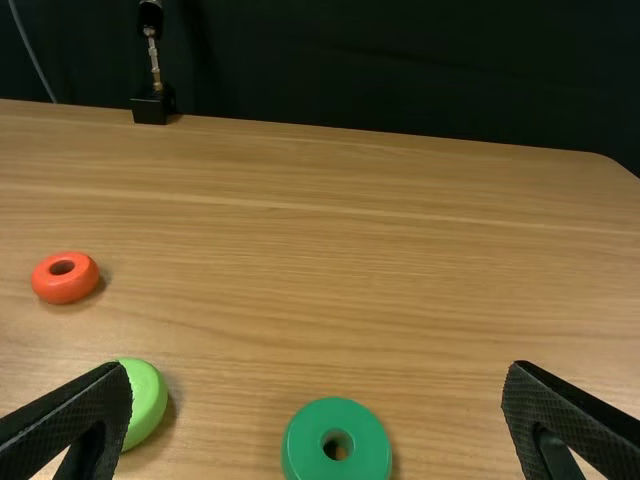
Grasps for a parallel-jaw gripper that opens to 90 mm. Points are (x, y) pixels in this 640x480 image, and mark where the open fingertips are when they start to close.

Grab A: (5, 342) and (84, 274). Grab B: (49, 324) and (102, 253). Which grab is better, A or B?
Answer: B

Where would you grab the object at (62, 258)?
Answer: [[18, 302], [114, 268]]

